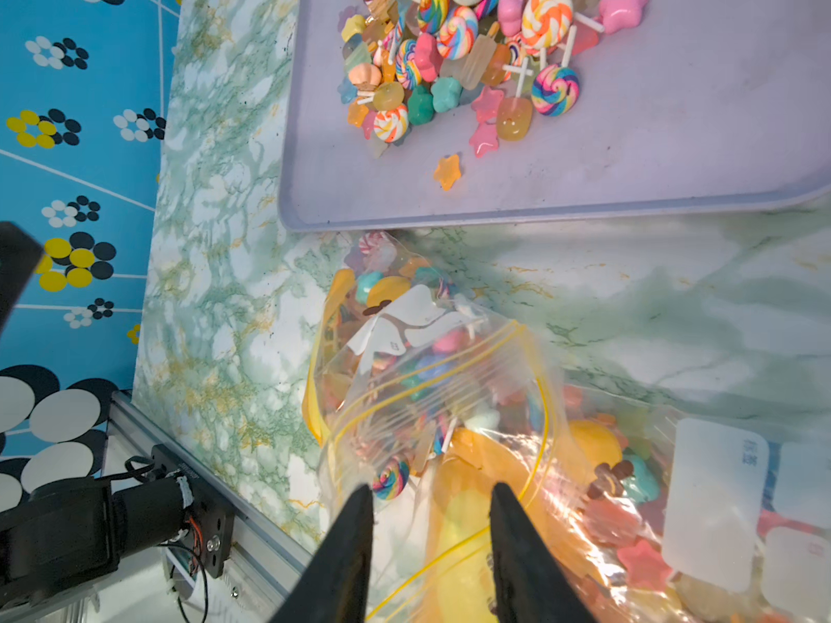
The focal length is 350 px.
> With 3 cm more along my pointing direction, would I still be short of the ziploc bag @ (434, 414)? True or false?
True.
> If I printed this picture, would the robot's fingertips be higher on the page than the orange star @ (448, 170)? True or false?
False.
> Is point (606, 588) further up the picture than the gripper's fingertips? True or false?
False.
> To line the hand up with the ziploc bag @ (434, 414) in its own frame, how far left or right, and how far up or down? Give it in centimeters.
The sideways and vertical offset from the gripper's axis to the ziploc bag @ (434, 414) is 0.6 cm right and 3.7 cm down.
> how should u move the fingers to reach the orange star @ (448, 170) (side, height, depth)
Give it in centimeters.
The orange star @ (448, 170) is 1.7 cm right, 5.9 cm up and 18.6 cm forward.
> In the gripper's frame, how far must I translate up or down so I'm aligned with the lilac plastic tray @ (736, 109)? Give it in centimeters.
For the arm to point straight at the lilac plastic tray @ (736, 109), its up/down shift in the gripper's frame is 9.2 cm up.
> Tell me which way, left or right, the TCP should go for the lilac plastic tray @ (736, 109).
From what I can see, right.
